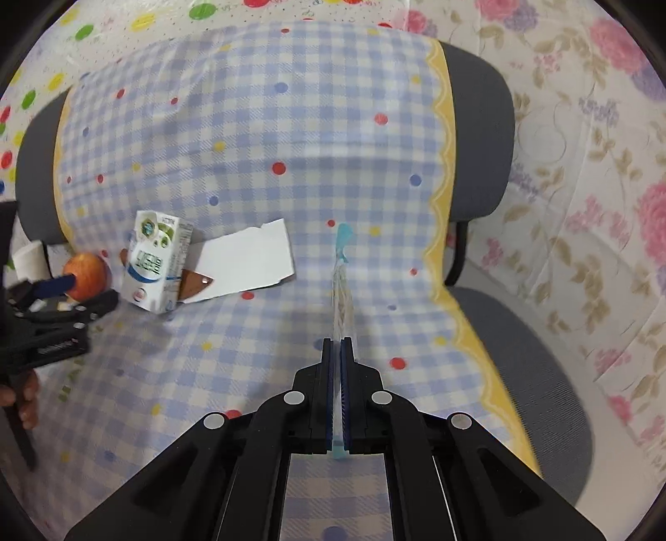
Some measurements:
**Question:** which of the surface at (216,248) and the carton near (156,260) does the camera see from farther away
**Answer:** the surface at (216,248)

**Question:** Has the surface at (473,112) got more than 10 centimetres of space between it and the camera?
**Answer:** yes

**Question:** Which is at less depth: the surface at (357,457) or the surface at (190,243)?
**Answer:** the surface at (357,457)

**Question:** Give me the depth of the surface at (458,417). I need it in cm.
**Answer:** ~6.4 centimetres

